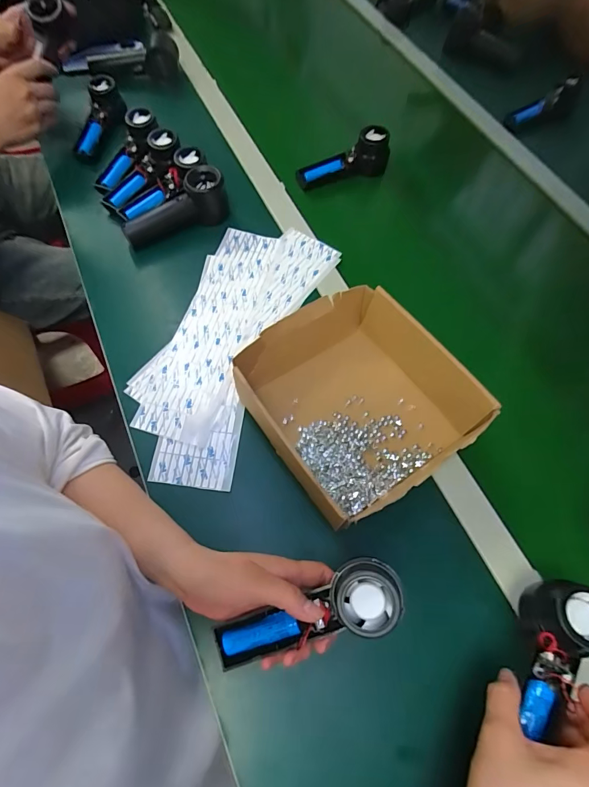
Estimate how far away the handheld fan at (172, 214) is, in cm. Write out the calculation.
Edge pixels: (123, 226), (226, 193)
True size ≈ 16.0 cm
Size in the image = sqrt((226 - 123)^2 + (226 - 193)^2) = 108 px
Focal length ≈ 400 px
Distance = focal length * true size / size in the image = 400 * 16.0 / 108 = 59.3 cm
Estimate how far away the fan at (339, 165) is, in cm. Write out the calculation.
Edge pixels: (303, 191), (390, 135)
True size ≈ 17.1 cm
Size in the image = sqrt((390 - 303)^2 + (191 - 135)^2) = 103 px
Distance = focal length * true size / size in the image = 400 * 17.1 / 103 = 66.4 cm
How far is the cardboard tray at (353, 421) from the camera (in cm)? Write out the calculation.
Edge pixels: (294, 312), (421, 484)
True size ≈ 24.4 cm
Size in the image = sqrt((421 - 294)^2 + (484 - 312)^2) = 214 px
Distance = focal length * true size / size in the image = 400 * 24.4 / 214 = 45.6 cm
